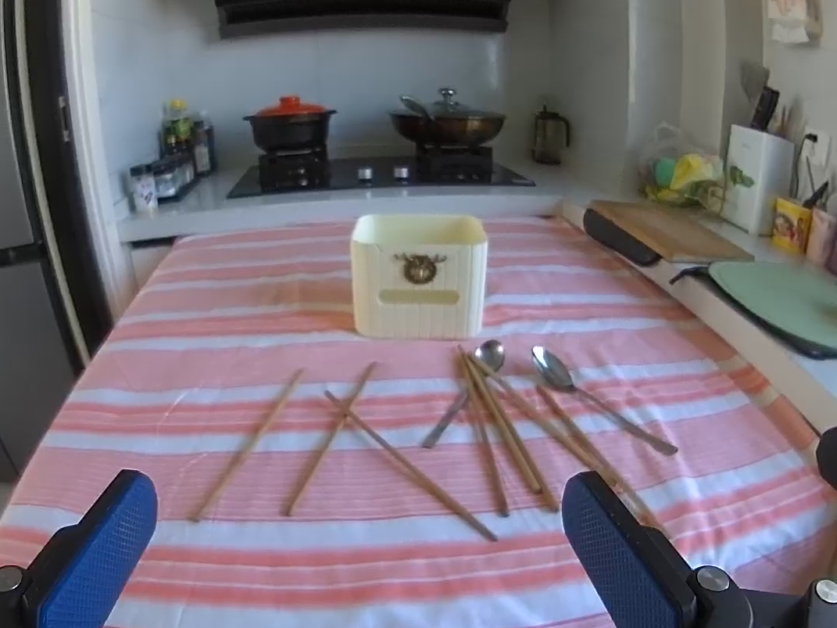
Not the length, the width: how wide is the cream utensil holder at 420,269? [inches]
The cream utensil holder at 420,269: about 6.2 in.

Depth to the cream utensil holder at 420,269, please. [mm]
Roughly 549 mm.

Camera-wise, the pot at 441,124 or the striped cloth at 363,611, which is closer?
It's the striped cloth.

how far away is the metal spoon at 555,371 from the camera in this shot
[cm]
I'd say 49.9 cm.

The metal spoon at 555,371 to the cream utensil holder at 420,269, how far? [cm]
It's about 19.2 cm.

